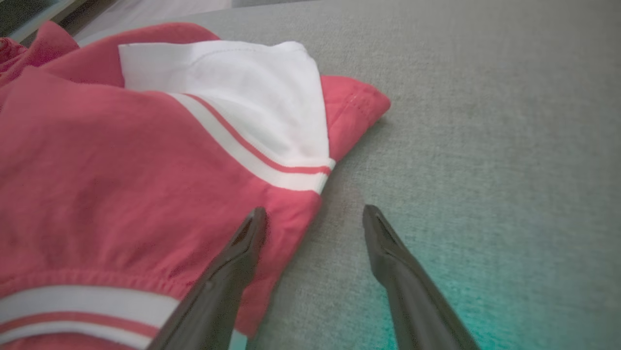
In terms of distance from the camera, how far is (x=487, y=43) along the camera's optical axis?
157 mm

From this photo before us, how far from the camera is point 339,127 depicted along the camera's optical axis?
0.116m

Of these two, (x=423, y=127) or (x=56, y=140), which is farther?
(x=423, y=127)

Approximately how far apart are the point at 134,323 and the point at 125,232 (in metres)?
0.032

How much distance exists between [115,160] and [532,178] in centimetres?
17.6

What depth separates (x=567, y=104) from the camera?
11.9cm

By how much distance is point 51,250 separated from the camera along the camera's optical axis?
0.082 m

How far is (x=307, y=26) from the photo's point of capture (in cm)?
22.1

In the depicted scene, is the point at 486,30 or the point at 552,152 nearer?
the point at 552,152

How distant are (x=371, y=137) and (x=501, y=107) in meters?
0.071

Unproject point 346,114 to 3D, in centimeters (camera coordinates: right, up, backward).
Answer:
(1.8, 4.0, -11.8)

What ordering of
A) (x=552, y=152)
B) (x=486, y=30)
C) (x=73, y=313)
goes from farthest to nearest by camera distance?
(x=486, y=30) → (x=552, y=152) → (x=73, y=313)

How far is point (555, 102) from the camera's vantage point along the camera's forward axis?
121mm

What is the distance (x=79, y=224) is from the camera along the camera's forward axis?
0.278 feet

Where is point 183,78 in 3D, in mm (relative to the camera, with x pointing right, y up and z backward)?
(-81, 74, -150)

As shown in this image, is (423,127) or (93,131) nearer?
(93,131)

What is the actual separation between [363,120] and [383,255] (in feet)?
0.235

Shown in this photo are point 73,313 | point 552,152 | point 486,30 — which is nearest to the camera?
point 73,313

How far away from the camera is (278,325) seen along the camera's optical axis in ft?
0.323

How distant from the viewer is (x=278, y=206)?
4.15 inches

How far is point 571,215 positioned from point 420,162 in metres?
0.063

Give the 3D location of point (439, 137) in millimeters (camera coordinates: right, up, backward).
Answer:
(67, 30, -123)

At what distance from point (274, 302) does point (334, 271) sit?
2.9cm
